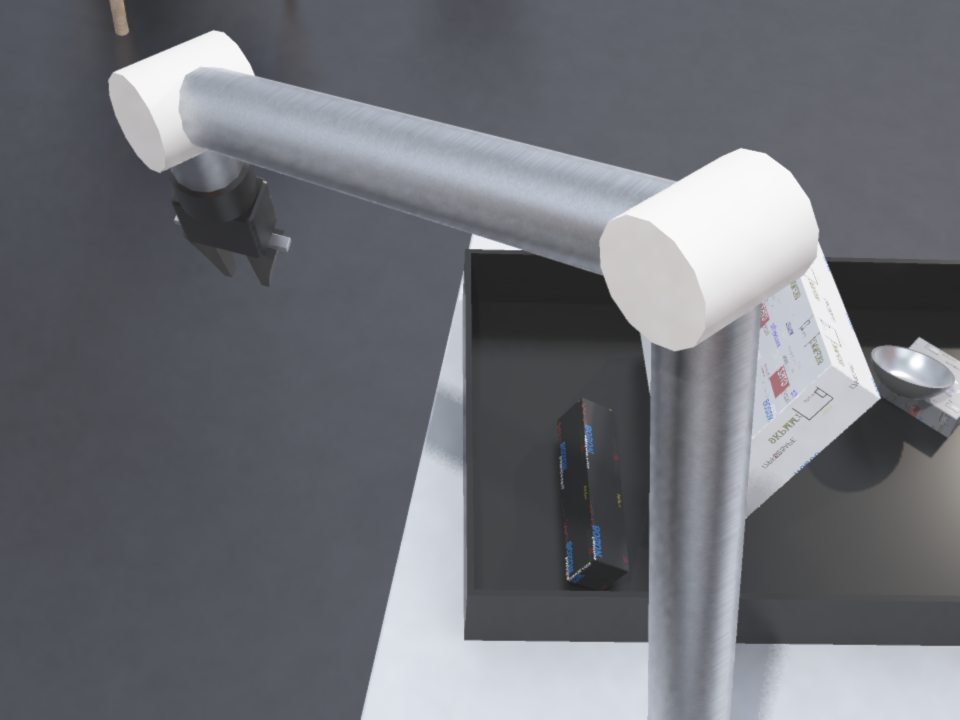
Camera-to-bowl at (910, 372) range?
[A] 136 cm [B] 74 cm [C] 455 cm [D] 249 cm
[A] 136 cm

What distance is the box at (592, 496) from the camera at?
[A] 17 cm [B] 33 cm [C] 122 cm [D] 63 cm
[C] 122 cm

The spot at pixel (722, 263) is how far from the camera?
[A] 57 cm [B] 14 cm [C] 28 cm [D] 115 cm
[A] 57 cm

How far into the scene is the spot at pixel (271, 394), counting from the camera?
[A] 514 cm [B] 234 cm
[B] 234 cm

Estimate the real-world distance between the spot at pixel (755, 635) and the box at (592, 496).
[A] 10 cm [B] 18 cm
[B] 18 cm

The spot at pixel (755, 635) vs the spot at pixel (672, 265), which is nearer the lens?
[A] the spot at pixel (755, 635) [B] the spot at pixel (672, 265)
[B] the spot at pixel (672, 265)

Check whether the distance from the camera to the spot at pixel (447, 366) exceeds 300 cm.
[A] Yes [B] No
[B] No

